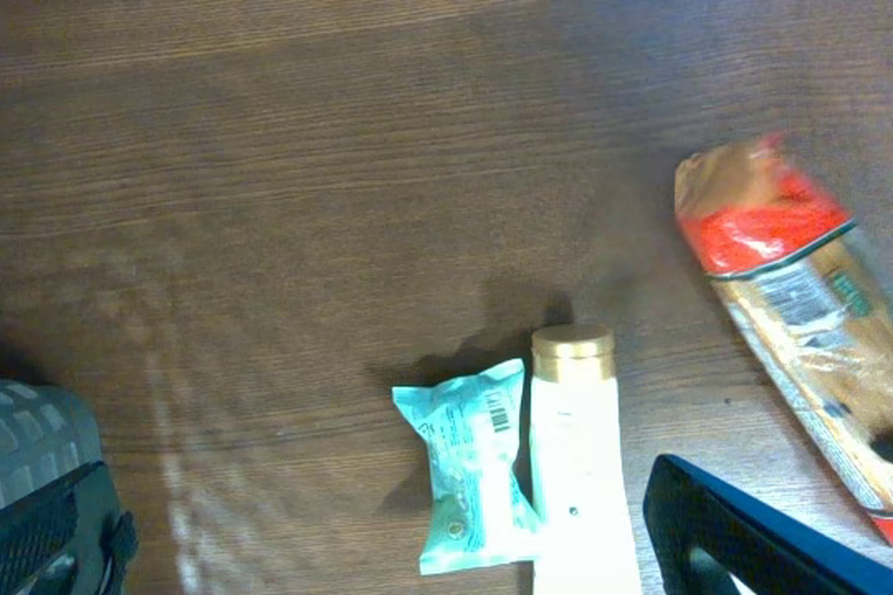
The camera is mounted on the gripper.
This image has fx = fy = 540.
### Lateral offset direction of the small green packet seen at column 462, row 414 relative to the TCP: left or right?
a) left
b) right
b) right

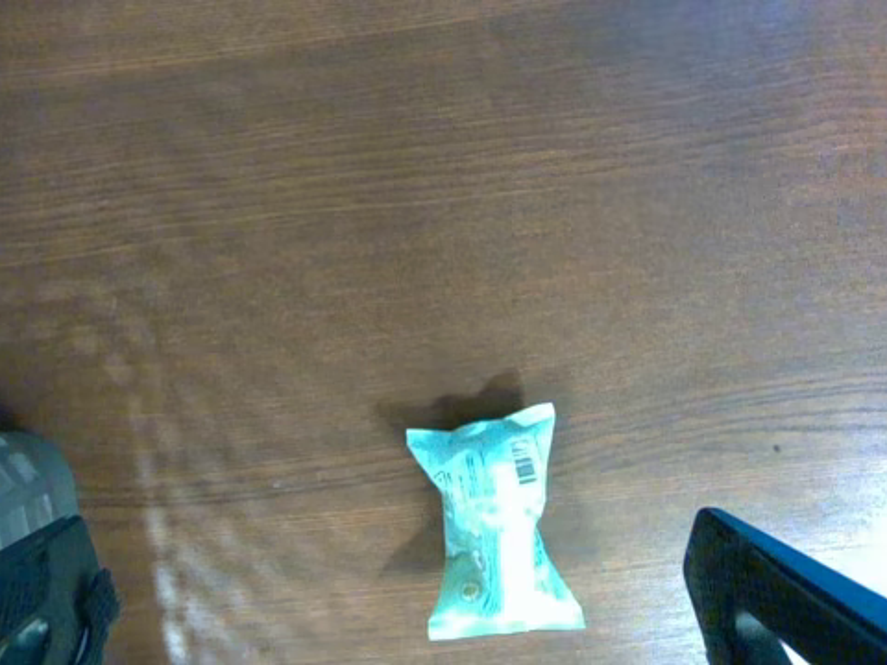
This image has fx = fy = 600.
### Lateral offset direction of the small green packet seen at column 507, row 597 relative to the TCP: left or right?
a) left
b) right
b) right

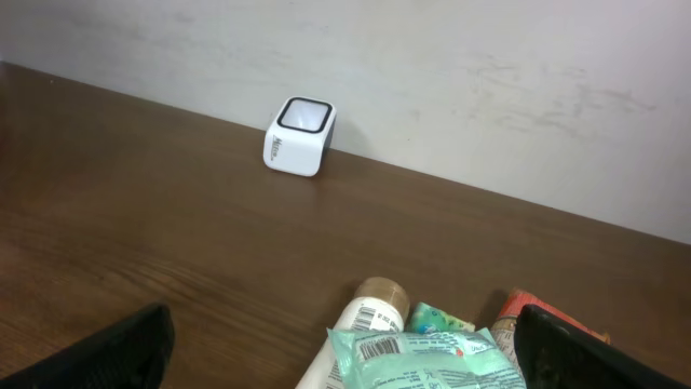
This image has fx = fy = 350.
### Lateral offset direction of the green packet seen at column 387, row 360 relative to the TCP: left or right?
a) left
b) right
b) right

